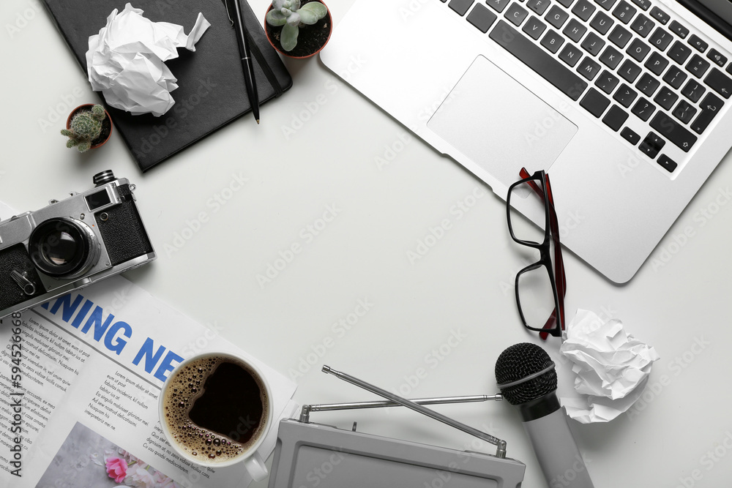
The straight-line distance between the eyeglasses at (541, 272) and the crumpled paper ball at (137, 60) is 36.5 centimeters.
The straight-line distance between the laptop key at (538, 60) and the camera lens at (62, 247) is 40.0 centimeters.
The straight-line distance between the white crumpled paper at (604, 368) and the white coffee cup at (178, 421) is 33.2 centimeters.
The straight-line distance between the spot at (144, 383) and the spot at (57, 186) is 17.9 centimeters.
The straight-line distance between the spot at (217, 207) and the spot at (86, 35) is 17.3 centimeters.
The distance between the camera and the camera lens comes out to 45.6 centimeters.
